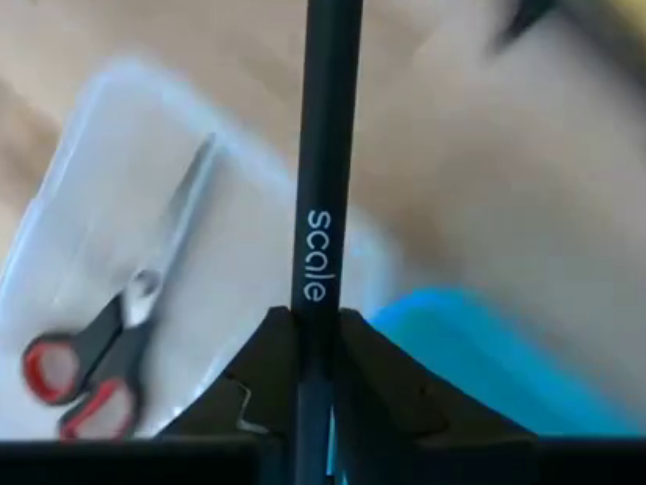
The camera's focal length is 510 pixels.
Operator: Depth check: is the black pen at x=313, y=143 in front of the surface at x=390, y=205 from the camera's point of view? Yes or no?
Robot: Yes
Operator: What's the depth to the surface at x=149, y=13? Answer in a sentence.
Robot: From the lens, the surface at x=149, y=13 is about 22.7 cm away.
Operator: Estimate the distance from the camera to the surface at x=271, y=404. Answer in a sentence.
Robot: Looking through the camera, the surface at x=271, y=404 is about 6.5 cm away.
Operator: Give the depth of the surface at x=385, y=75 relative to the camera. Answer in a sentence.
Robot: Measured from the camera, the surface at x=385, y=75 is 20.4 cm away.
Operator: The black pen at x=313, y=143 from the surface at x=385, y=75, distance? Answer in a sentence.
Robot: Between the black pen at x=313, y=143 and the surface at x=385, y=75, the distance is 12.8 cm.
Operator: If I'm looking through this camera, how far away is the surface at x=93, y=152? Answer in a sentence.
Robot: The surface at x=93, y=152 appears at a camera distance of 24.2 cm.
